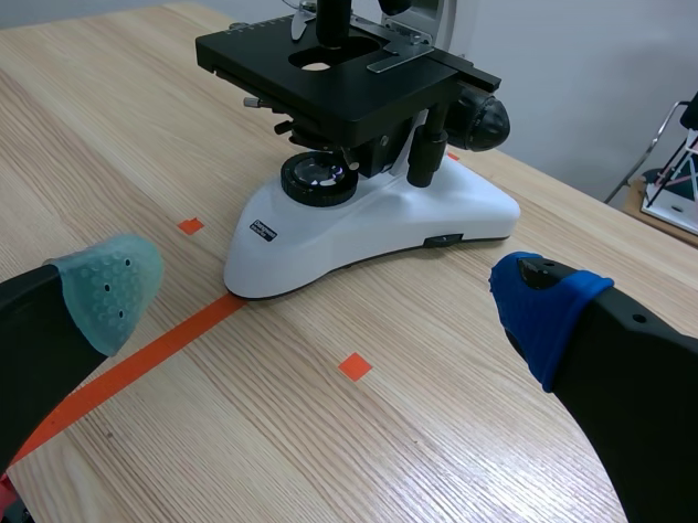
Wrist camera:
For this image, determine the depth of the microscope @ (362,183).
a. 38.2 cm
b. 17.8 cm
a. 38.2 cm
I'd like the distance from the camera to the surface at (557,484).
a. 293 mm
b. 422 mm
a. 293 mm
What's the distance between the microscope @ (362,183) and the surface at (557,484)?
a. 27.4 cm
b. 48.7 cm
a. 27.4 cm
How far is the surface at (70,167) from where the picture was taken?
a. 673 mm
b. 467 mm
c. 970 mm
b. 467 mm
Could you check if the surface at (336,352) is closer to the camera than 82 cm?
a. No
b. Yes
b. Yes
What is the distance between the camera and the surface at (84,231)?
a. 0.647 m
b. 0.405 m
b. 0.405 m
